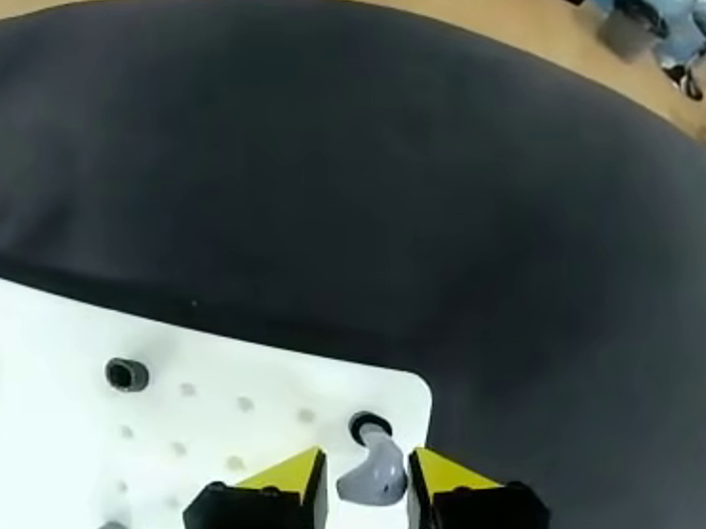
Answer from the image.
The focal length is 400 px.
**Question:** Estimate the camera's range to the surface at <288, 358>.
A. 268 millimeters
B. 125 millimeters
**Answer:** B.

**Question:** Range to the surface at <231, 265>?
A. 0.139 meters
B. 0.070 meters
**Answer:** A.

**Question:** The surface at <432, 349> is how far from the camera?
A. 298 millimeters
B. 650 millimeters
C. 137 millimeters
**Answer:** C.

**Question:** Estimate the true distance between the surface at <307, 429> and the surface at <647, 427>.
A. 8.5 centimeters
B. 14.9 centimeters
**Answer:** B.

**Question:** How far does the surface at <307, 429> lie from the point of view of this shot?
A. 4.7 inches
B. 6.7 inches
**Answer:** A.

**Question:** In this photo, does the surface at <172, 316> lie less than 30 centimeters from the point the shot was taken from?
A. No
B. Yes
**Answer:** B.

